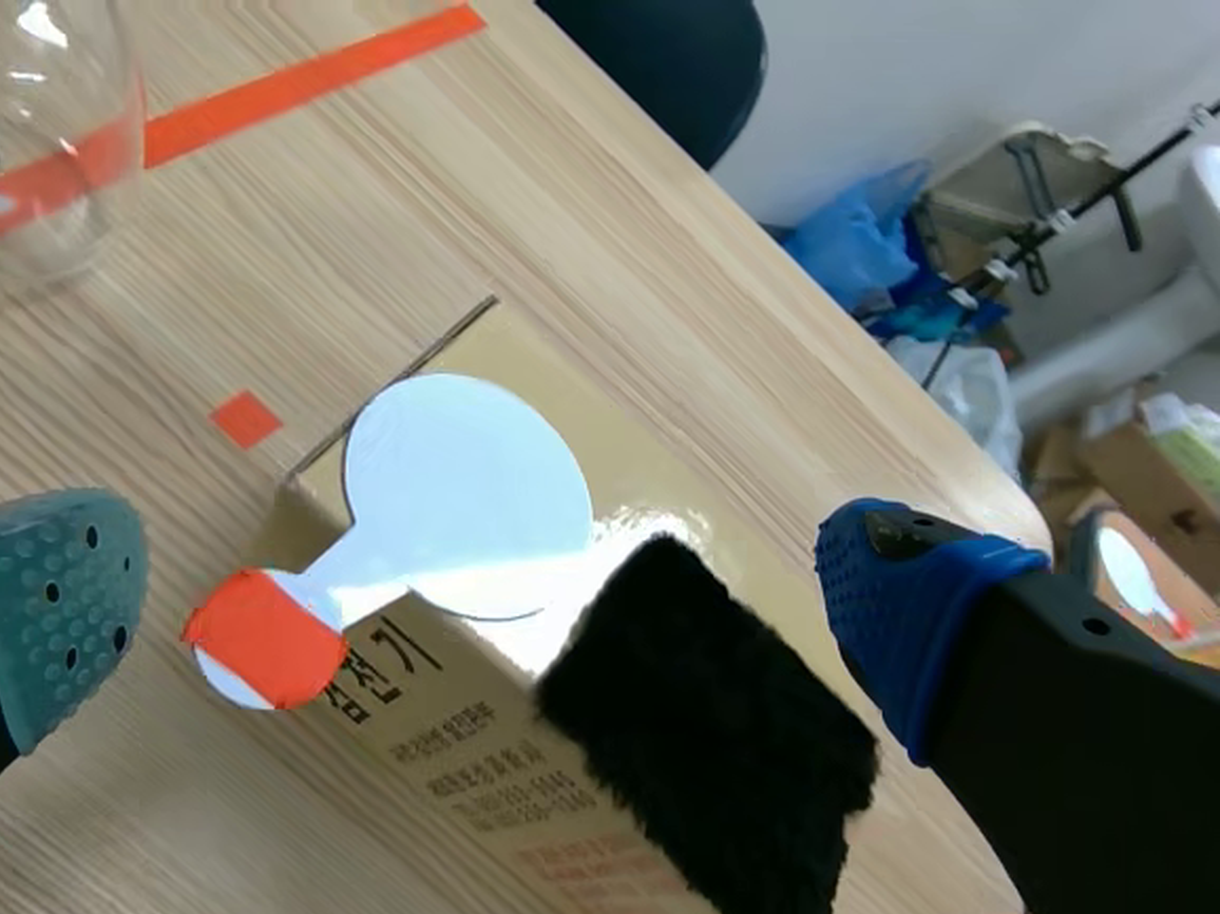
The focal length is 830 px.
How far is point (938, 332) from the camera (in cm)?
183.1
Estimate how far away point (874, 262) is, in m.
1.811
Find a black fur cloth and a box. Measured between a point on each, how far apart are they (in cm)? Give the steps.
Black fur cloth: at (697, 716), depth ≈ 21.0 cm
Box: at (429, 691), depth ≈ 22.5 cm
Offset in the image plane ≈ 7.1 cm
Depth offset = 22.5 - 21.0 = 1.5 cm
Distance = sqrt(offset in the image plane^2 + depth offset^2) = sqrt(7.1^2 + 1.5^2) = 7.3 cm
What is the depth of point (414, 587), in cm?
19.6
